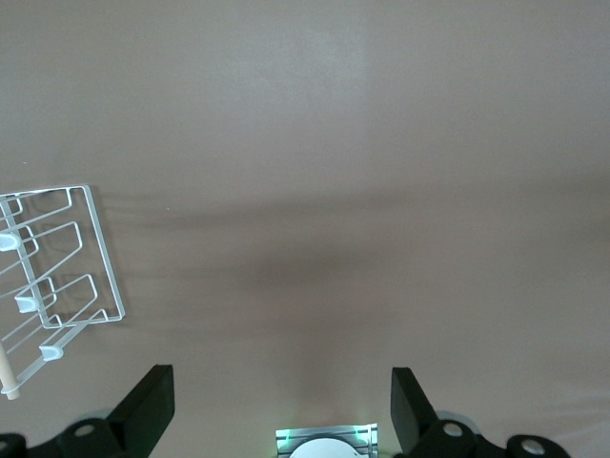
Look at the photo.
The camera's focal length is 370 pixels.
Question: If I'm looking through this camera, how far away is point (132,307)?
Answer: Approximately 24.6 inches.

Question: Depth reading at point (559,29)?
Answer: 20.3 inches.

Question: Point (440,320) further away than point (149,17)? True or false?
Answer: true

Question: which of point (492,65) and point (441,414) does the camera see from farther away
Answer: It would be point (441,414).

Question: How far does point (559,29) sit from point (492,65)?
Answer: About 3.9 inches apart.

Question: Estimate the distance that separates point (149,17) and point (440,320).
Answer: ~25.6 inches

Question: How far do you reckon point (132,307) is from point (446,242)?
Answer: Best guess: 21.2 inches.

